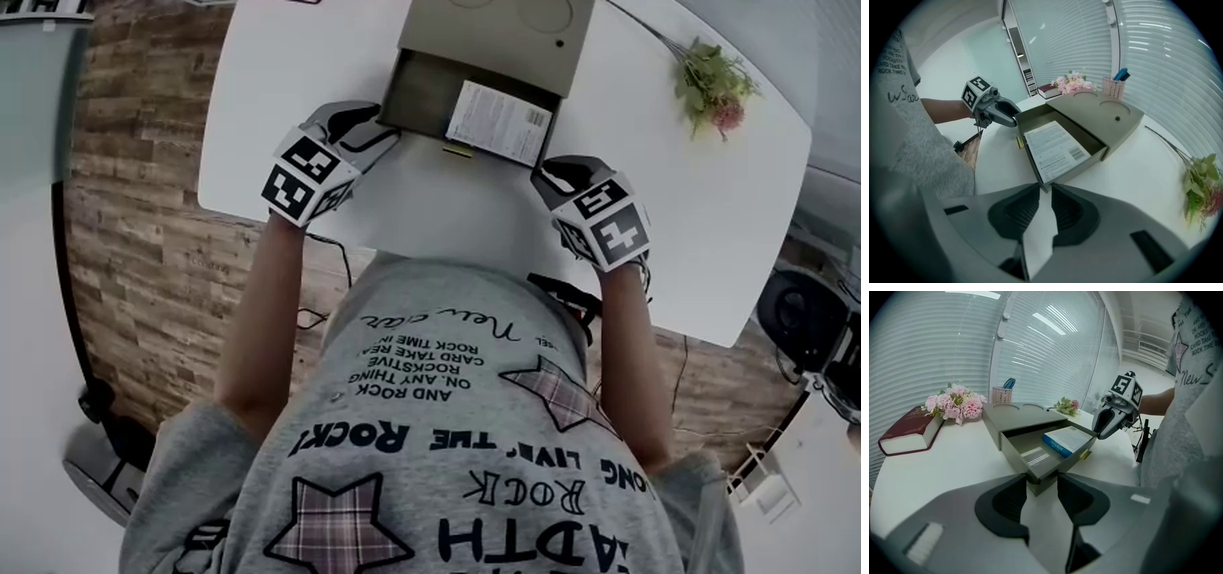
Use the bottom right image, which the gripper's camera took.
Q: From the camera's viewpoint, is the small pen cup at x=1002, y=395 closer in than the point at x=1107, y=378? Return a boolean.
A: true
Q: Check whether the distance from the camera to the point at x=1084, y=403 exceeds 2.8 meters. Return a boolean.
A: false
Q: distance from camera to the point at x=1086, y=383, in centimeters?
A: ~95.2 centimeters
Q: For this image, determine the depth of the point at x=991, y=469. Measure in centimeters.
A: ~13.1 centimeters
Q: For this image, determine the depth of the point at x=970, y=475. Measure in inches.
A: ~4.3 inches
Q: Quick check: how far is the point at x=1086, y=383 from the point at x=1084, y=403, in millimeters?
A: ~305 millimeters
